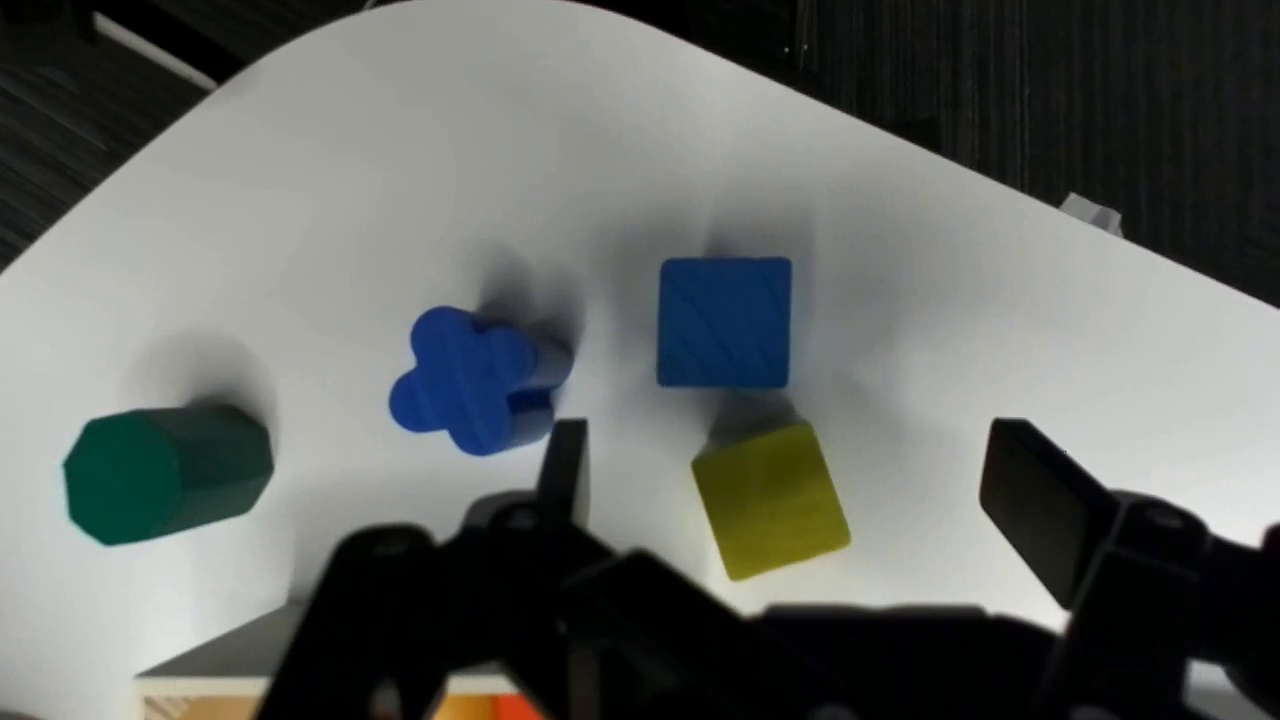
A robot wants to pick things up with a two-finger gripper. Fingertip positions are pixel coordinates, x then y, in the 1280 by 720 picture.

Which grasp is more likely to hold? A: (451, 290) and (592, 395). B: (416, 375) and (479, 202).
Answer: A

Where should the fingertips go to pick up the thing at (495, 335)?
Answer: [[444, 473], [500, 265]]

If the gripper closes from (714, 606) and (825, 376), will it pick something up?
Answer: No

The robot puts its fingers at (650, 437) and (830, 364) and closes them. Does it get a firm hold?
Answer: No

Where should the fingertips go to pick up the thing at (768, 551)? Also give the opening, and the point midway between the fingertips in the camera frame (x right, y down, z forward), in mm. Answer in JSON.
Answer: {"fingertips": [[675, 513], [862, 452]], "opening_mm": 52, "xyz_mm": [32, 32, 195]}

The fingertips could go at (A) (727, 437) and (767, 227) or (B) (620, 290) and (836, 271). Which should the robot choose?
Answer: B

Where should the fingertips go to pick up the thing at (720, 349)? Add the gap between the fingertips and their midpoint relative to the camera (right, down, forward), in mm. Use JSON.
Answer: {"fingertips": [[633, 329], [825, 330]], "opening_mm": 51, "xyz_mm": [22, -9, 197]}

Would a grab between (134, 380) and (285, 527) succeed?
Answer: Yes

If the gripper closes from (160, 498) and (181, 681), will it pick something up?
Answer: No

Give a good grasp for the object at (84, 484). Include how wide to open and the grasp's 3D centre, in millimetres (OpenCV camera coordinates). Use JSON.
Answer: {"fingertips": [[186, 375], [210, 558]], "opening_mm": 60, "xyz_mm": [-146, 34, 239]}

